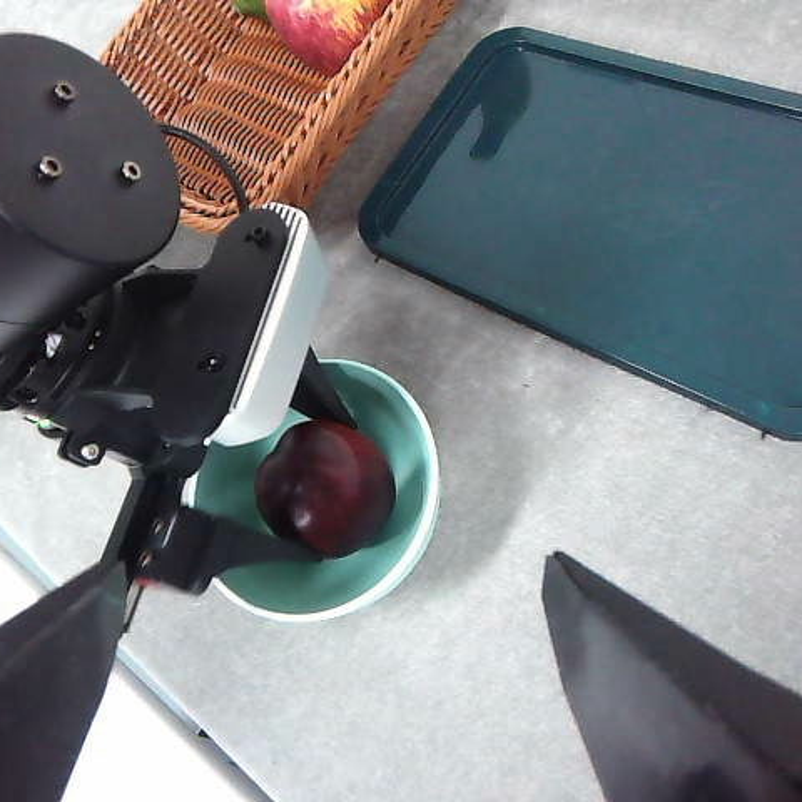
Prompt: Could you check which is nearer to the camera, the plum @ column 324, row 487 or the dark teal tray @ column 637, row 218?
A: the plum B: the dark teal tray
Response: A

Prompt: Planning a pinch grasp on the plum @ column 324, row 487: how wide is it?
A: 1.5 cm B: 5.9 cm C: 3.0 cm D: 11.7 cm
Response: B

